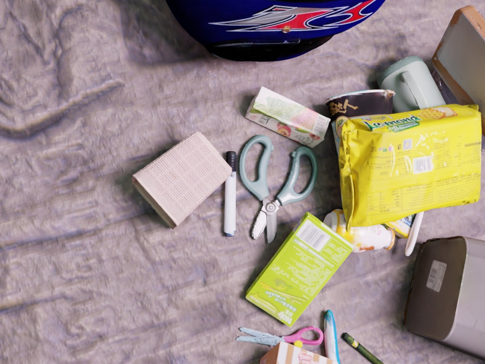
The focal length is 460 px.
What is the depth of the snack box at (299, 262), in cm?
68.2
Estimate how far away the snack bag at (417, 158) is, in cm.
67.7
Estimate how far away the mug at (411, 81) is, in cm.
75.2
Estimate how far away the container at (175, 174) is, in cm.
65.8
